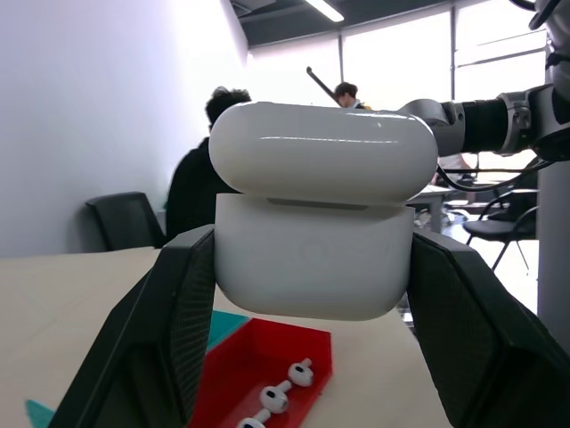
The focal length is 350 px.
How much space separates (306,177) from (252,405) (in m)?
0.24

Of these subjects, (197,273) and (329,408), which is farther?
(329,408)

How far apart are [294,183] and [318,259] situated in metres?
0.02

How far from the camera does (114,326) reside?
63mm

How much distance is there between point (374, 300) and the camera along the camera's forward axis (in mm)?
86

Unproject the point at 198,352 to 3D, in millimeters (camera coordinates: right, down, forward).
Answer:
(-19, 30, 76)

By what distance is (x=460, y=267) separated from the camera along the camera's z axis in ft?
0.23

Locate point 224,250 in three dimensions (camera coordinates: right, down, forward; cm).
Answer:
(-1.5, 0.9, 8.9)

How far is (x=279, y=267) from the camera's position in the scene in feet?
0.29

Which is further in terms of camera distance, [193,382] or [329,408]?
[329,408]

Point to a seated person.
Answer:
(200, 178)

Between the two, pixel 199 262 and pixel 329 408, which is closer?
pixel 199 262

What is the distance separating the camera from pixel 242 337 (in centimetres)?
31.8

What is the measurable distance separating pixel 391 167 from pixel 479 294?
0.099 ft

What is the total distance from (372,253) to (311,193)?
2.1cm

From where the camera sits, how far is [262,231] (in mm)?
87

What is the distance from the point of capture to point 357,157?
0.07m

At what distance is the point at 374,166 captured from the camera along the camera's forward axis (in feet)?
0.25

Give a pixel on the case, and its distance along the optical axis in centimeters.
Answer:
[316,241], 8.6 centimeters
